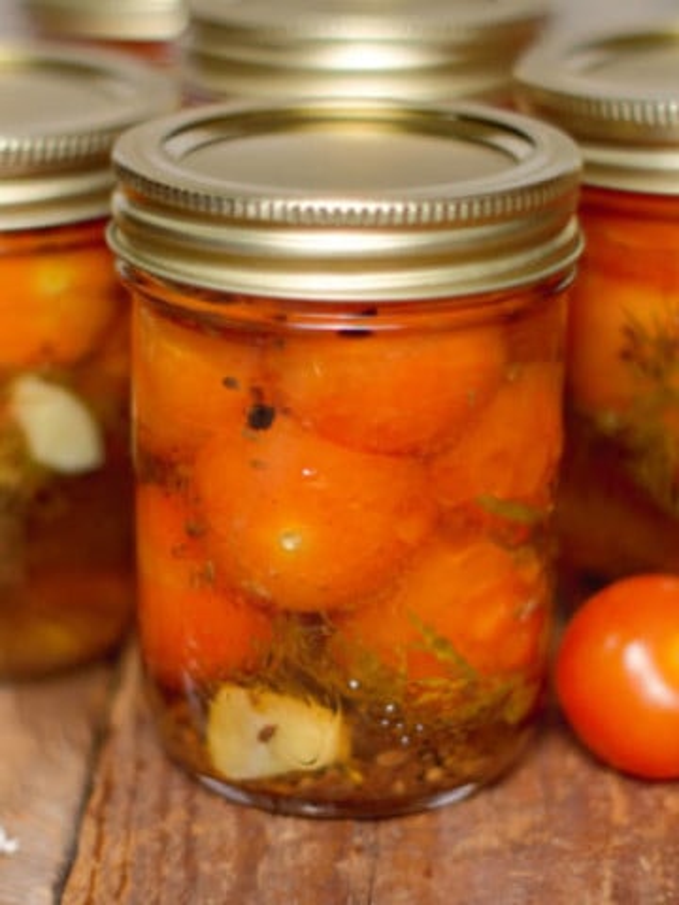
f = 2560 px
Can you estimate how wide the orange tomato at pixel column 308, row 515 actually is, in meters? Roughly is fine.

0.04

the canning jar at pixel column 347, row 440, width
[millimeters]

67

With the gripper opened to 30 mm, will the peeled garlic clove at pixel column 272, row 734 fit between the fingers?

yes

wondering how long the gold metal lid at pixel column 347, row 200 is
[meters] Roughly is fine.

0.07

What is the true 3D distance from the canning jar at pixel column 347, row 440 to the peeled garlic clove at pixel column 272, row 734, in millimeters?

53

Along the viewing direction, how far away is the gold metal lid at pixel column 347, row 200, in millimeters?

386

